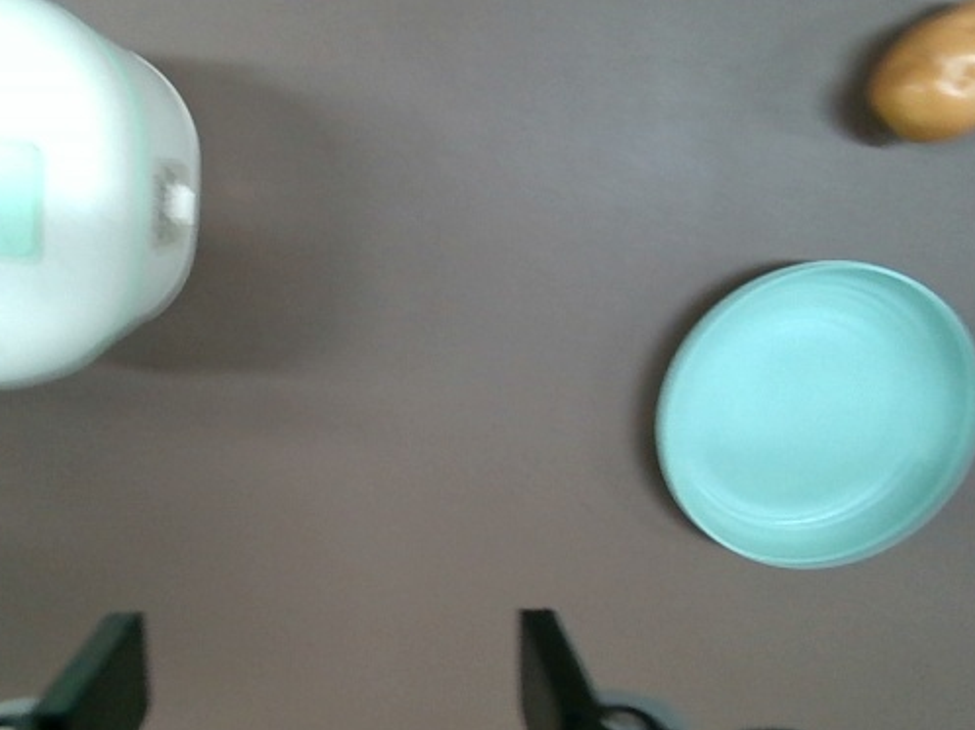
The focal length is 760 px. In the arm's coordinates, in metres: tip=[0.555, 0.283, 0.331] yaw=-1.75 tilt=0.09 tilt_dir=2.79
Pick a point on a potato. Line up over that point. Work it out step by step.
Potato: at (936, 89)
Where the gripper would land: (381, 326)
Offset right in the picture ≈ 0.304 m
Offset up in the picture ≈ 0.133 m
Picture right, in the arm's axes = (cos(yaw), sin(yaw)) = (cos(-1.75), sin(-1.75)) = (-0.178, -0.984)
Picture up, in the arm's axes = (-sin(yaw), cos(yaw)) = (0.984, -0.178)
Move = offset right × picture right + offset up × picture up = 0.304 × (-0.178, -0.984) + 0.133 × (0.984, -0.178) = (0.077, -0.323) m
Goal = tip + move = (0.555, 0.283) + (0.077, -0.323) = (0.632, -0.040) m
Length of the move = √(0.077² + (-0.323)²) = 0.332 m
Already lined up (within 0.02 m)? 0.332 ≥ 0.02, so no
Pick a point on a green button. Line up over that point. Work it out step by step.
Green button: at (6, 167)
Where the gripper would land: (381, 326)
Offset right in the picture ≈ -0.132 m
Offset up in the picture ≈ 0.097 m
Picture right, in the arm's axes = (cos(yaw), sin(yaw)) = (cos(-1.75), sin(-1.75)) = (-0.178, -0.984)
Picture up, in the arm's axes = (-sin(yaw), cos(yaw)) = (0.984, -0.178)
Move = offset right × picture right + offset up × picture up = -0.132 × (-0.178, -0.984) + 0.097 × (0.984, -0.178) = (0.119, 0.113) m
Goal = tip + move = (0.555, 0.283) + (0.119, 0.113) = (0.674, 0.396) m
Length of the move = √(0.119² + 0.113²) = 0.164 m
Already lined up (within 0.02 m)? 0.164 ≥ 0.02, so no
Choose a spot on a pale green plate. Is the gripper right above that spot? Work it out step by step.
Pale green plate: at (823, 398)
Where the gripper would land: (381, 326)
Offset right in the picture ≈ 0.283 m
Offset up in the picture ≈ -0.050 m
Picture right, in the arm's axes = (cos(yaw), sin(yaw)) = (cos(-1.75), sin(-1.75)) = (-0.178, -0.984)
Picture up, in the arm's axes = (-sin(yaw), cos(yaw)) = (0.984, -0.178)
Move = offset right × picture right + offset up × picture up = 0.283 × (-0.178, -0.984) + (-0.050) × (0.984, -0.178) = (-0.100, -0.270) m
Goal = tip + move = (0.555, 0.283) + (-0.100, -0.270) = (0.455, 0.013) m
Length of the move = √((-0.100)² + (-0.270)²) = 0.288 m
Lined up (within 0.02 m)? 0.288 ≥ 0.02, so no
